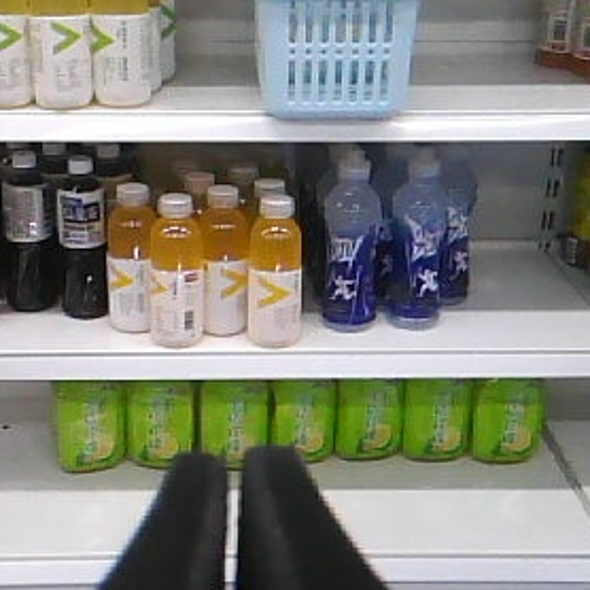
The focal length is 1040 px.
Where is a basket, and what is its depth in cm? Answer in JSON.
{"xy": [340, 30], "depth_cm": 109.7}
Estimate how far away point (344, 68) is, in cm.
111.6
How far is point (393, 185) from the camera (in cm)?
134.8
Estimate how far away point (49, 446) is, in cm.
155.1
